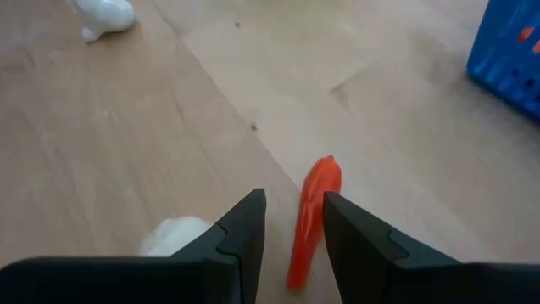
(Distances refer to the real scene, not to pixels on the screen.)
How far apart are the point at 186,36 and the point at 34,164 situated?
4.76 inches

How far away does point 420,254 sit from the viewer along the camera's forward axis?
6.1cm

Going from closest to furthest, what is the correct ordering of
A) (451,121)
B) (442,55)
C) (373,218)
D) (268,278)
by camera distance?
(373,218)
(268,278)
(451,121)
(442,55)

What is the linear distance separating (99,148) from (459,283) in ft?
0.561

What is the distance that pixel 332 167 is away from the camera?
12.5cm

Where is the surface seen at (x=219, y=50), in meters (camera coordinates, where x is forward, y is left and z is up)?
(0.181, 0.033, 0.066)

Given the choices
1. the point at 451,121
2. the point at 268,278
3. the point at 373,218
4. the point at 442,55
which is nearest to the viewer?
the point at 373,218

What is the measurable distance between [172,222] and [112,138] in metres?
0.066

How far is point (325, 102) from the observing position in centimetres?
15.1

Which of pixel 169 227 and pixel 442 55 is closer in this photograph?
pixel 169 227

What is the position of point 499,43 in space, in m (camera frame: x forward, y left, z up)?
(0.121, -0.101, 0.048)

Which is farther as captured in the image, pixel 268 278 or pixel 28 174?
pixel 28 174

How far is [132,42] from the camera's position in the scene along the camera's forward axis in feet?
0.641

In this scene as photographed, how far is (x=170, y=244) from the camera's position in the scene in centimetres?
12.3

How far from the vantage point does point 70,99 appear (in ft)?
0.578

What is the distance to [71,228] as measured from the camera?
135mm

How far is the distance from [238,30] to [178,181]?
0.111 metres

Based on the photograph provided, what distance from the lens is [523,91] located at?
0.413ft

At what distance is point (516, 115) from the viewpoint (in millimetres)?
134

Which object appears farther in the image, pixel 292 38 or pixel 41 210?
pixel 292 38

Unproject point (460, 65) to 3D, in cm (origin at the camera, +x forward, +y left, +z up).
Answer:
(15.2, -10.6, 4.8)

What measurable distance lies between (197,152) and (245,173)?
0.098 ft

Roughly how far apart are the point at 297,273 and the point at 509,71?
13.1 cm
